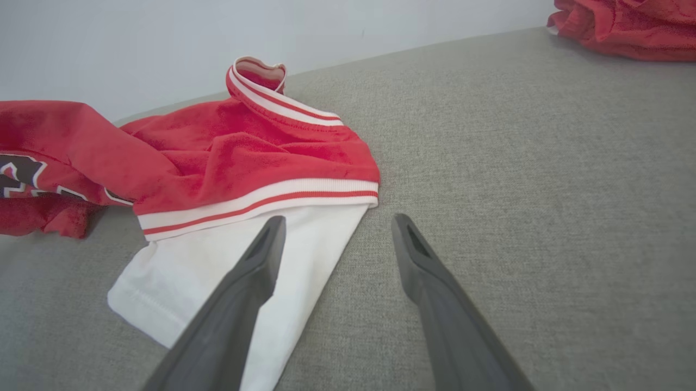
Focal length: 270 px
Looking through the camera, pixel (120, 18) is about 51 centimeters away.
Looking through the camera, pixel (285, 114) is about 20 centimeters away.
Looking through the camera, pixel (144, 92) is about 62 centimeters away.
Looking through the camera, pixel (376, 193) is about 15 centimeters away.
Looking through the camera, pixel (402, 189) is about 15 centimeters away.
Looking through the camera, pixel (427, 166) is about 16 centimeters away.
